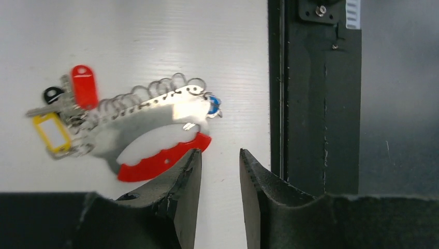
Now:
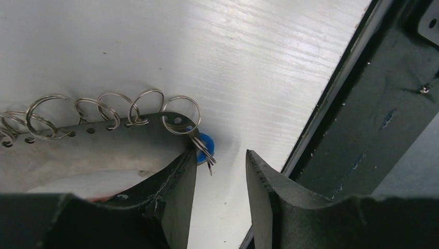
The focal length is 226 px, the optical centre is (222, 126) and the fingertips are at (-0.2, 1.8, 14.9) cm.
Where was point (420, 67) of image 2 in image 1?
[322, 36]
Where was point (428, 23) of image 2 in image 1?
[305, 14]
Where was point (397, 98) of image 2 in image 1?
[321, 55]
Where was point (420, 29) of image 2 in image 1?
[302, 18]
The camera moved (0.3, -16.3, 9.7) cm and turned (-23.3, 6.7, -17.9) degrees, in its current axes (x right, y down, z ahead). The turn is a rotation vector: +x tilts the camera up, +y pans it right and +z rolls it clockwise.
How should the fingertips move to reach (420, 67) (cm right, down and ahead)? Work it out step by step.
In image 1: (322, 36)
Lens distortion: small
With the camera's turn undone = (322, 36) rotated by (23.3, -6.7, 17.9) degrees = (355, -43)
Disparity in y = -43 - 67 = -110 px
Pixels from centre = -43 - 126 = -169 px
Depth = (focal length * move down - pixels from centre * move ahead) / disparity = (226 * (-16.3) - (-169) * 9.7) / (-110) = (-3683.8 - (-1639.3)) / (-110) = -2044.5 / (-110) = 18.6 cm
Right of the camera ≈ 16.6 cm
Down from the camera ≈ -4.9 cm
From the fingertips = (right, down, depth) - fingertips = (16.6, -4.9, 18.6) - (-0.2, 1.8, 14.9) = (16.8, -6.7, 3.7) cm
Between the fingers? no
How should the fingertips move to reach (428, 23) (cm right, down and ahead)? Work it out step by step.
In image 1: (305, 14)
Lens distortion: small
With the camera's turn undone = (305, 14) rotated by (23.3, -6.7, 17.9) degrees = (352, -84)
Disparity in y = -84 - 23 = -107 px
Pixels from centre = -84 - 126 = -210 px
Depth = (focal length * move down - pixels from centre * move ahead) / disparity = (226 * (-16.3) - (-210) * 9.7) / (-107) = (-3683.8 - (-2037)) / (-107) = -1646.8 / (-107) = 15.4 cm
Right of the camera ≈ 14.3 cm
Down from the camera ≈ -7.1 cm
From the fingertips = (right, down, depth) - fingertips = (14.3, -7.1, 15.4) - (-0.2, 1.8, 14.9) = (14.5, -8.9, 0.5) cm
Between the fingers? no
